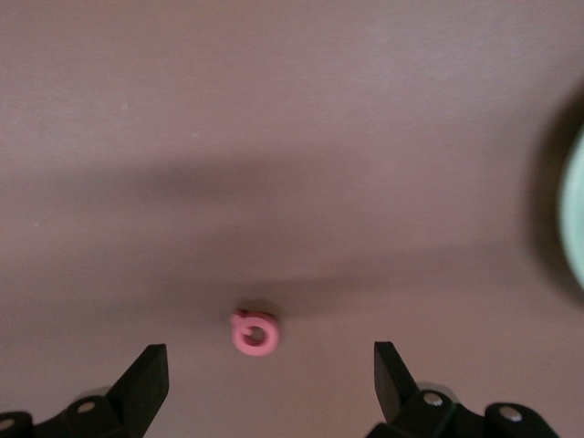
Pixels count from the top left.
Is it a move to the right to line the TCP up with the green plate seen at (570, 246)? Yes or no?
Yes
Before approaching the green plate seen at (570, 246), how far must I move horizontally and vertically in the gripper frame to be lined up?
Right 177 mm, up 38 mm
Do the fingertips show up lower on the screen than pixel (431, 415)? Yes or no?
No
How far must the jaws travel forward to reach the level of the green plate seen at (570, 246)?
49 mm
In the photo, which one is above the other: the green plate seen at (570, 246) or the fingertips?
The green plate seen at (570, 246)
